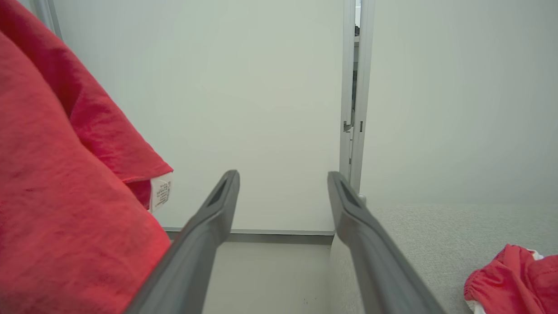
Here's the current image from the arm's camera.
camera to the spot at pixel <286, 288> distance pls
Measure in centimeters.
71.4
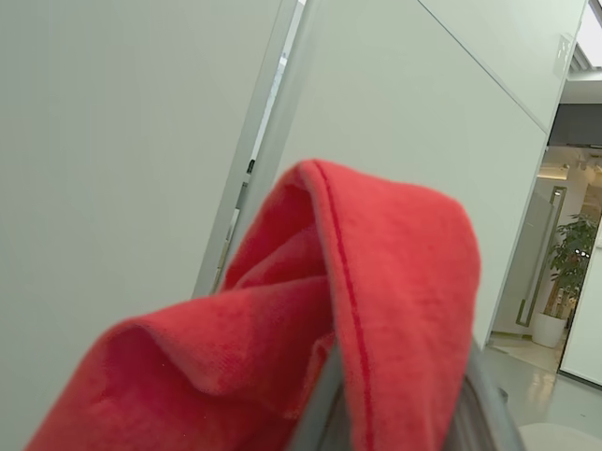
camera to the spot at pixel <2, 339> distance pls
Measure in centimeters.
64.3
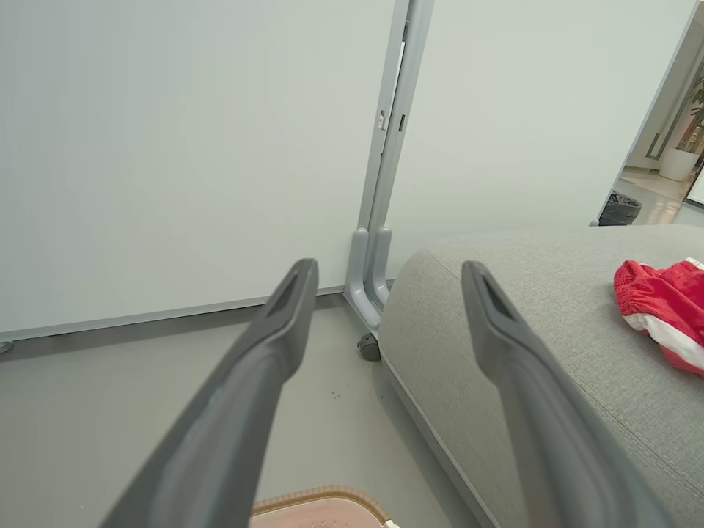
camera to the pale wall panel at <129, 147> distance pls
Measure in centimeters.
57.4
